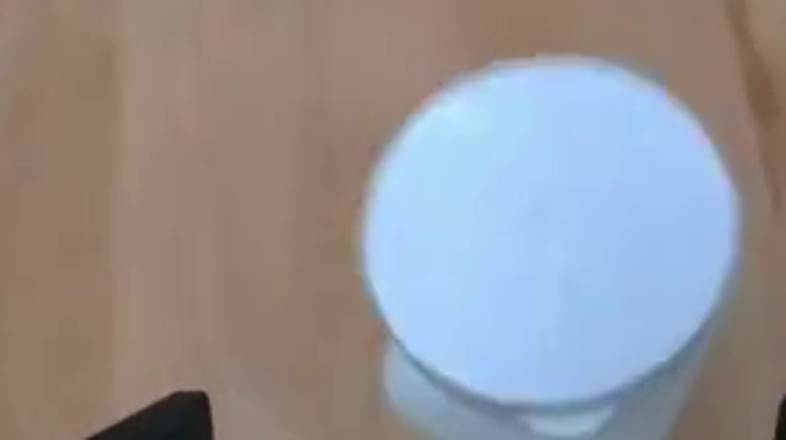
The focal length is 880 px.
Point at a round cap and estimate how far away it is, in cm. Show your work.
Position in the image: (553, 194)
Endpoints: (363, 230), (738, 230)
Span in pixels = 738 - 363 = 375 px
Real span ≈ 4.0 cm
Depth = focal length * real span / span in pixels = 880 * 4.0 / 375 = 9.4 cm
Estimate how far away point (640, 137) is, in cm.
9.5
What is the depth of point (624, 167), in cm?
9.4
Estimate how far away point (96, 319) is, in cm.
19.8
